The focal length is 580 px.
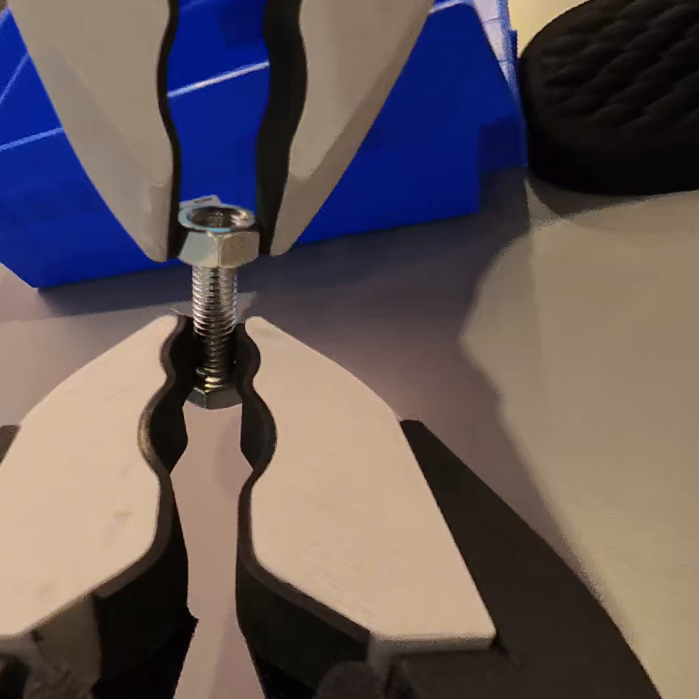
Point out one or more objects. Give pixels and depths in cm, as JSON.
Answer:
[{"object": "silver bolt", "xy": [213, 301], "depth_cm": 11.8}, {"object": "silver hex nut", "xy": [213, 243], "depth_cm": 10.9}, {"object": "blue bin", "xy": [409, 151], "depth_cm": 24.8}, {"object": "grey table", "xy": [648, 383], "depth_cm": 22.2}]

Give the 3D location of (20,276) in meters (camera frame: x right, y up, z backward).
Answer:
(-0.204, 0.046, -0.323)

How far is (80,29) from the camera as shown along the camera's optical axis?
8.1cm

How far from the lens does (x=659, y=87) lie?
0.899 ft

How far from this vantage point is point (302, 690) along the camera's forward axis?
0.186 meters

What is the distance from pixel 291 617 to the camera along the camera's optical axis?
0.068 meters

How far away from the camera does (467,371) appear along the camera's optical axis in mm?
239

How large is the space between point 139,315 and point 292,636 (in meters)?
0.261

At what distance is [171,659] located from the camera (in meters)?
0.197

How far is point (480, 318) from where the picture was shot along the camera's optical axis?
252 mm

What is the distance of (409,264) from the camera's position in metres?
0.277

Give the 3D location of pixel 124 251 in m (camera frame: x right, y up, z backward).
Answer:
(-0.126, 0.055, -0.302)
